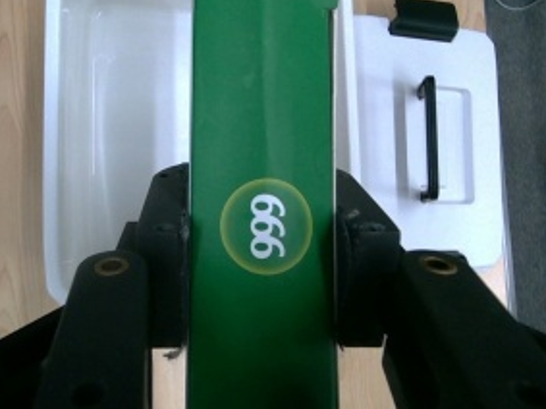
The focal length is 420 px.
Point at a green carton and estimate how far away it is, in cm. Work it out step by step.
Location: (263, 170)
Edges: (192, 188), (333, 189)
Size in the image = √((333 - 192)² + (189 - 188)²) = 141 px
Real size ≈ 2.8 cm
Distance from the camera = focal length · real size / size in the image = 420 · 2.8 / 141 = 8.3 cm
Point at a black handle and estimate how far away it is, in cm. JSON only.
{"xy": [427, 85], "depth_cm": 34.7}
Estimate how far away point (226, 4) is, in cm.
8.6
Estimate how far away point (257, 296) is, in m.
0.081
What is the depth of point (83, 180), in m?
0.337
